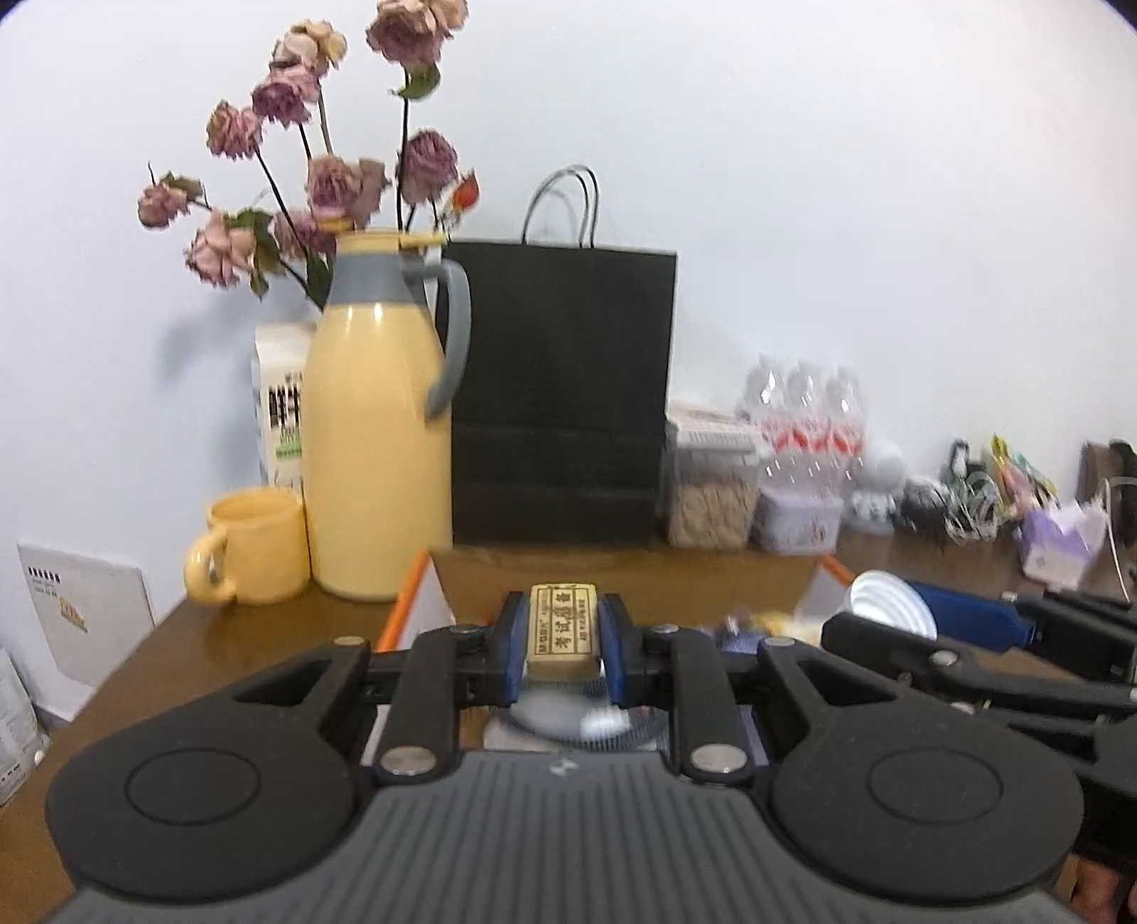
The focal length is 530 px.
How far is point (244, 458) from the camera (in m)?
0.660
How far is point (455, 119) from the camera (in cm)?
56.0
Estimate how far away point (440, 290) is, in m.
0.526
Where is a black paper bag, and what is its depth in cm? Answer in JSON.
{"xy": [562, 396], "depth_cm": 56.2}
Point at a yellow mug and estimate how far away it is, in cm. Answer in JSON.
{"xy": [254, 544], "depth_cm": 39.4}
